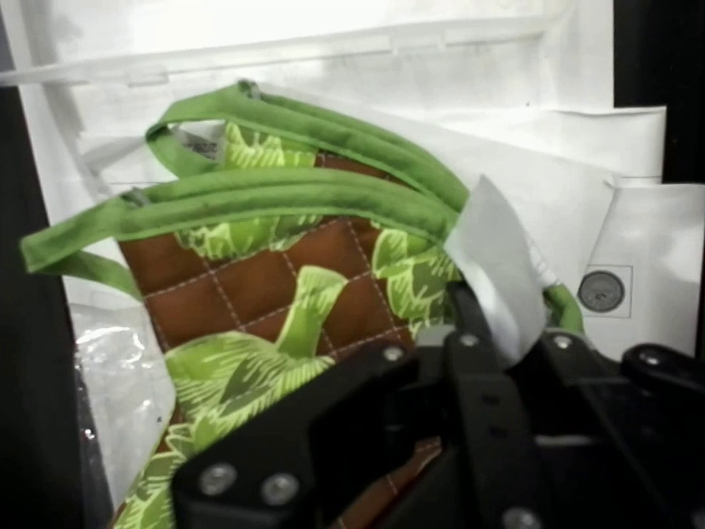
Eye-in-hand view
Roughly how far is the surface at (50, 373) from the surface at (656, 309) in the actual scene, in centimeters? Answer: 24.1 centimeters.
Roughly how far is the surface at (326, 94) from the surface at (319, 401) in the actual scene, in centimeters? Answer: 13.5 centimeters.
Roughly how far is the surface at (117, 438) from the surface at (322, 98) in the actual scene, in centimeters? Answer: 17.1 centimeters.
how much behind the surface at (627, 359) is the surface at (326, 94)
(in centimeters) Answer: 8.3 centimeters.
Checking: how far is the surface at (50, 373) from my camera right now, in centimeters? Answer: 23.3 centimeters.
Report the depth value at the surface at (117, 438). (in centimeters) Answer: 24.3 centimeters.
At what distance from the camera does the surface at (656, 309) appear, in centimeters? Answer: 18.8 centimeters.
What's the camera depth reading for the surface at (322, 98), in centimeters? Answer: 20.4 centimeters.
